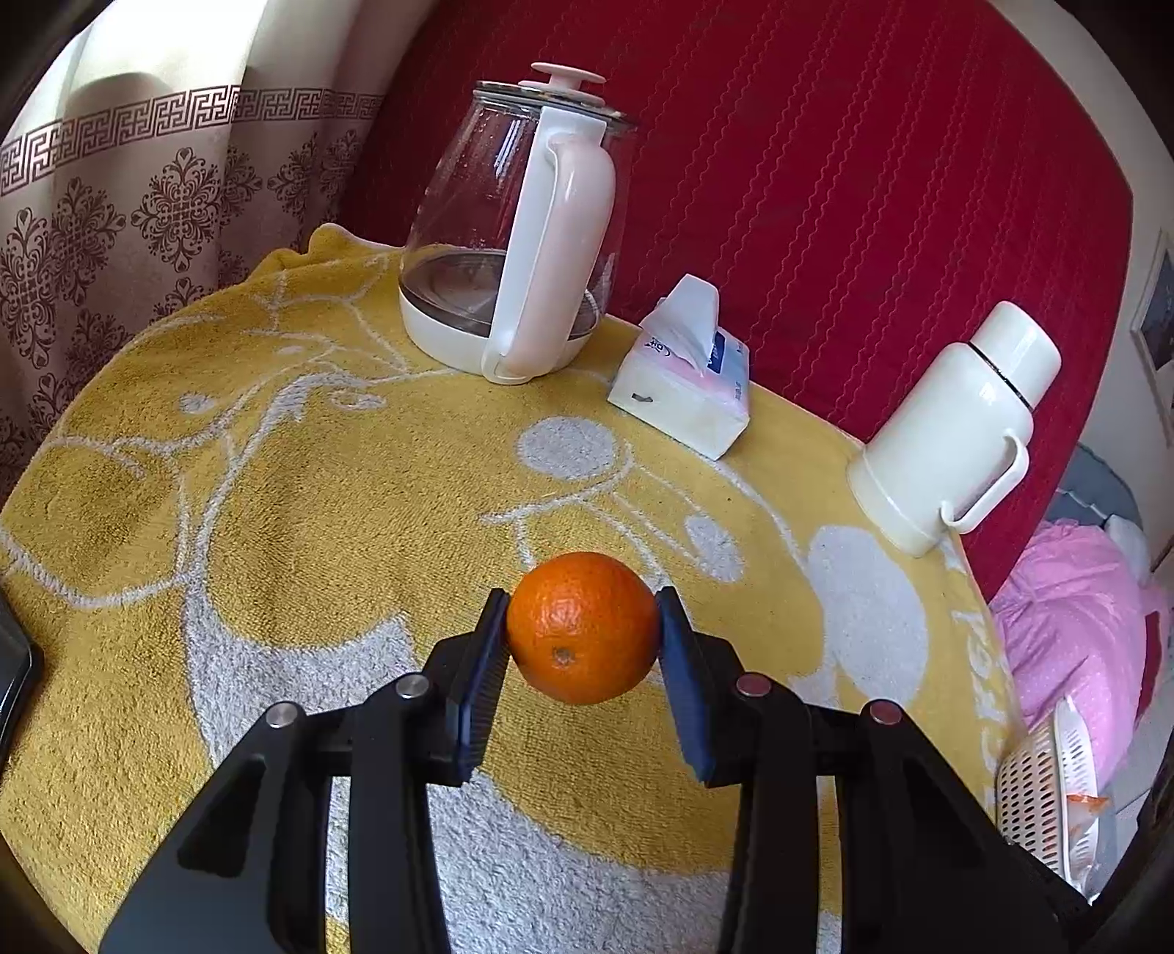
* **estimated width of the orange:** 3.8 cm.
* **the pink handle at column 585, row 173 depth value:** 16.3 cm.
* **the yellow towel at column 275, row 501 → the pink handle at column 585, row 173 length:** 19.5 cm.
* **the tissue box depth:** 29.0 cm.
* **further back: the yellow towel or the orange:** The yellow towel.
